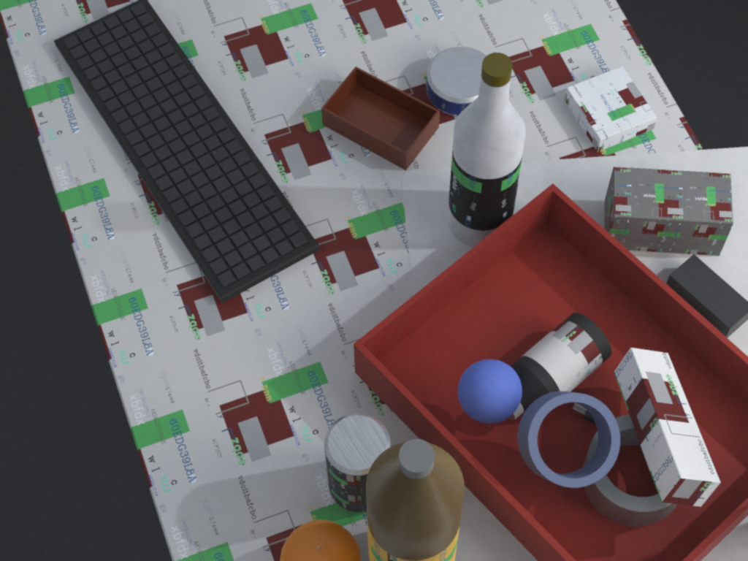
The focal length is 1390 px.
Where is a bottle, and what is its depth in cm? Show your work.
Location: (486, 156)
Edges: (453, 147), (522, 152)
Apparent size = √((522 − 453)² + (152 − 147)²) = 69 px
Actual size ≈ 7.3 cm
Distance from the camera = focal length × actual size ÷ apparent size = 1390 × 7.3 ÷ 69 = 147.1 cm
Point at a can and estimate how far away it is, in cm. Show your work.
Location: (454, 79)
Edges: (446, 113), (459, 47)
Apparent size = √((459 − 446)² + (113 − 47)²) = 67 px
Actual size ≈ 8.6 cm
Distance from the camera = focal length × actual size ÷ apparent size = 1390 × 8.6 ÷ 67 = 178.4 cm
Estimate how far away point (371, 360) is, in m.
1.468
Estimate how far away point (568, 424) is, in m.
1.509
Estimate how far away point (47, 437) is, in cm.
243.4
